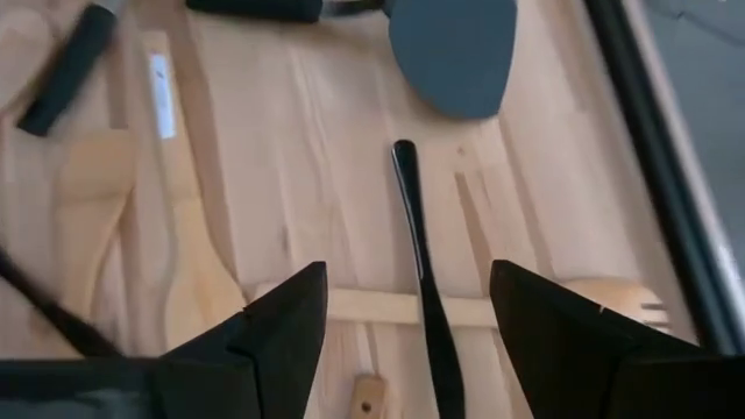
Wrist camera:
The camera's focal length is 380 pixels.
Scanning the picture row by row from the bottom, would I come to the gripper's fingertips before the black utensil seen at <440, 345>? no
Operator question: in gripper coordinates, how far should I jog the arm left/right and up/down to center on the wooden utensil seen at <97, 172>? 23.8 cm left; 2.2 cm down
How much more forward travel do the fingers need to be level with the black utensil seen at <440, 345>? around 12.4 cm
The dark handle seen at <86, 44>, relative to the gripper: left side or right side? left
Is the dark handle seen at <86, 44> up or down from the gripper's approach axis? up
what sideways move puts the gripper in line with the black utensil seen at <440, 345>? 3.3 cm right
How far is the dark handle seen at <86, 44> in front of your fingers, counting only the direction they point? around 24.2 cm
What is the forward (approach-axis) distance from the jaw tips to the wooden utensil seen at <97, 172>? around 19.5 cm
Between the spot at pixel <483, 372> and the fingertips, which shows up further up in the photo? the fingertips
